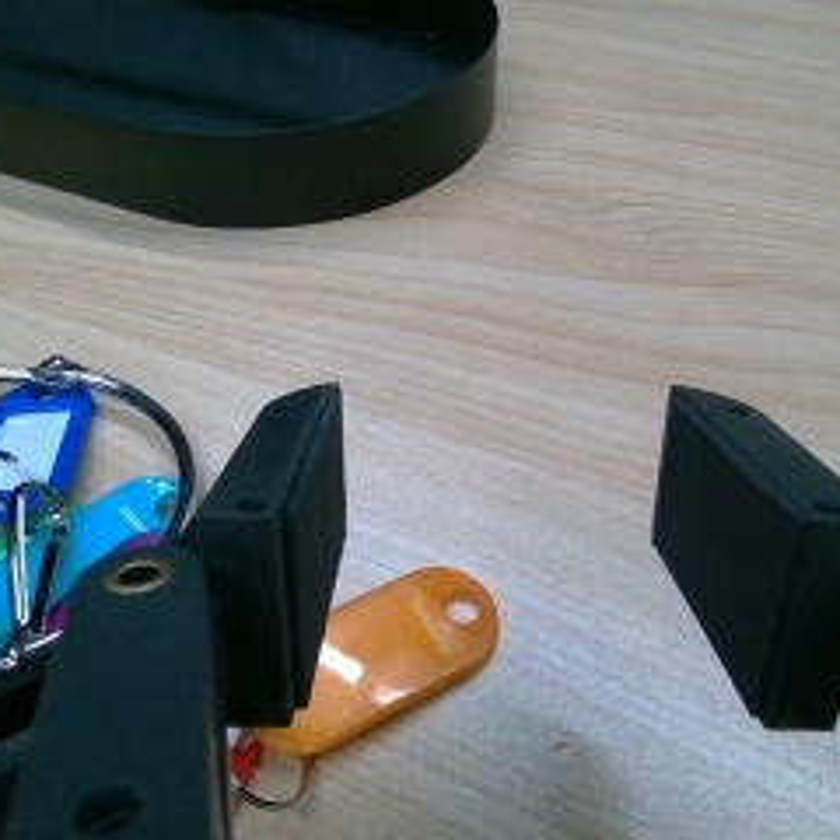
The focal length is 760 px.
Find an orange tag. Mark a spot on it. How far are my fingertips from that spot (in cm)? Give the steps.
Where the fingertips would meet: at (499, 464), depth: about 11.2 cm
Orange tag: at (411, 635), depth: about 13.4 cm
Ahead = object depth - fingertip depth = 13.4 - 11.2 = 2.2 cm
Right of the fingertips: about -1.4 cm
Down from the fingertips: about 3.1 cm
Straight-line distance = sqrt(ahead^2 + right^2 + down^2) = sqrt(2.2^2 + (-1.4)^2 + 3.1^2) = 4.1 cm
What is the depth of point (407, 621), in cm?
13.6
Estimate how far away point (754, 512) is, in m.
0.08
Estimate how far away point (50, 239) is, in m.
0.22
